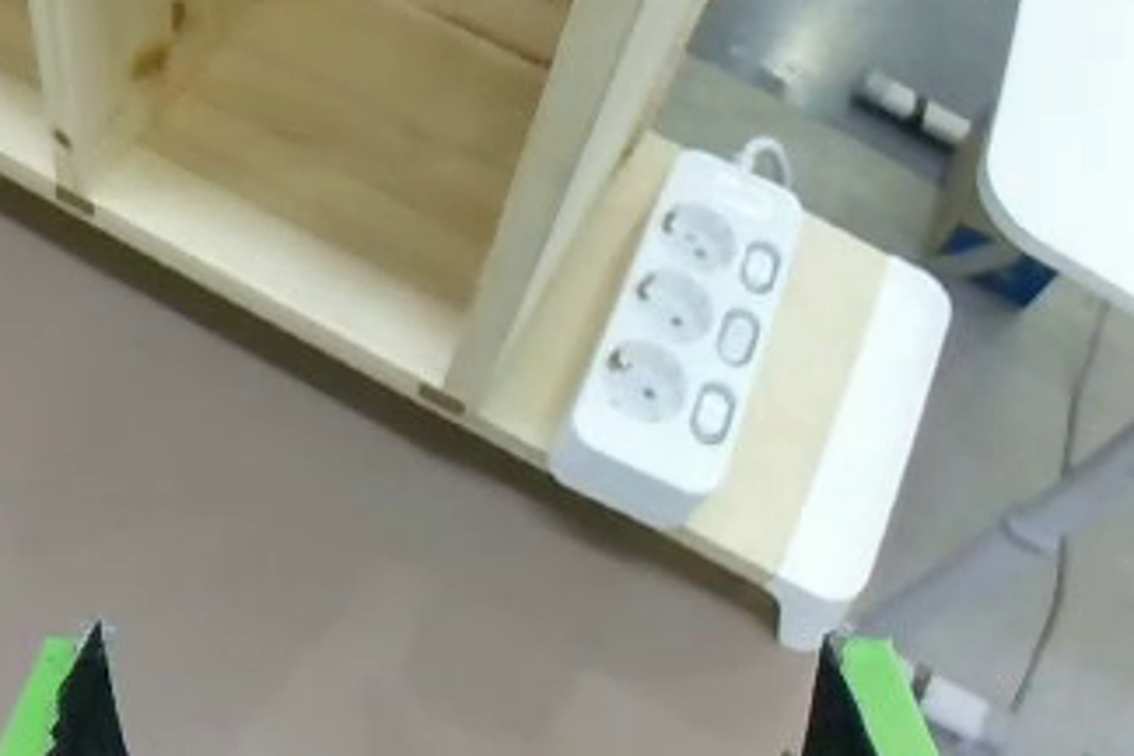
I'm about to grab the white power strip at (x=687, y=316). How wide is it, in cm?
about 6.8 centimeters
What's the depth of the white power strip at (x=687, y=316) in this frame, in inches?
about 21.6 inches
